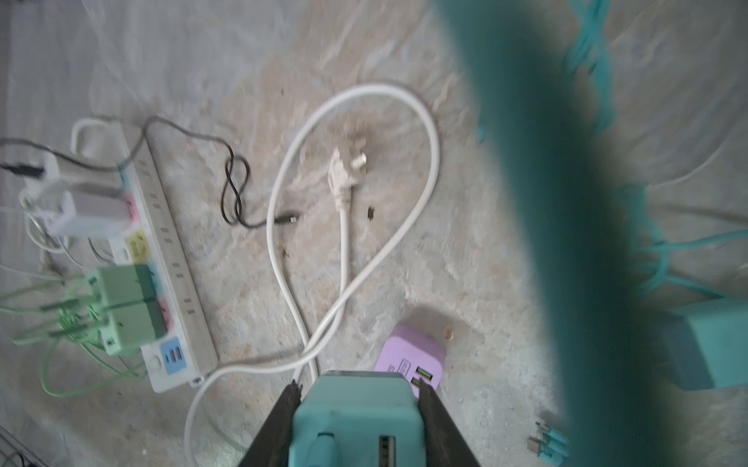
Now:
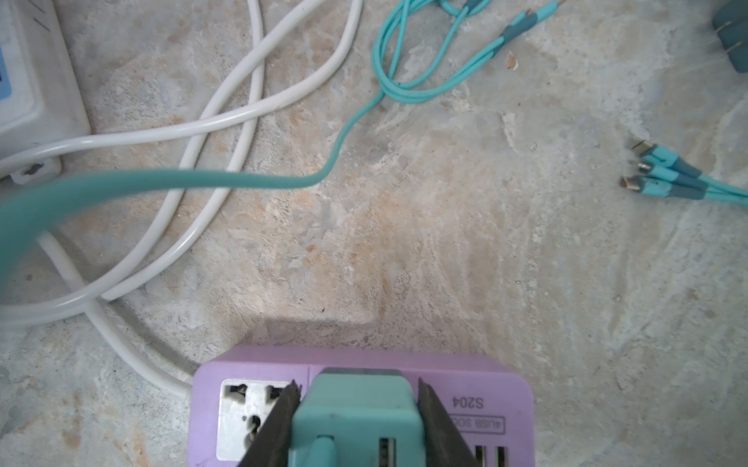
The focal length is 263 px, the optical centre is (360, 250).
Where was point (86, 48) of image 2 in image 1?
[203, 296]
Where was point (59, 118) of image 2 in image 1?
[197, 357]
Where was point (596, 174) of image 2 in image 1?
[508, 430]
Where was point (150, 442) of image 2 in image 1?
out of view
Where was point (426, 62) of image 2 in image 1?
[387, 326]
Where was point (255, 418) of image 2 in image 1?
out of view
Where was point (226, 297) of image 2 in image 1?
hidden
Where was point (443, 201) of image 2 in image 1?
hidden
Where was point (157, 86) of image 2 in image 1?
[237, 323]
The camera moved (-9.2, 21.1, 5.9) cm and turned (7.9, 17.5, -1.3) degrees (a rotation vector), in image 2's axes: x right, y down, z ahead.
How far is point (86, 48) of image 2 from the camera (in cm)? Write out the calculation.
Same point in image 1: (203, 296)
Lens distortion: small, but non-square pixels can throw off triangulation
Depth ≈ 17.6 cm
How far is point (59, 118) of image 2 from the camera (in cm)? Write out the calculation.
Same point in image 1: (197, 357)
Lens distortion: small, but non-square pixels can throw off triangulation
Depth ≈ 14.9 cm
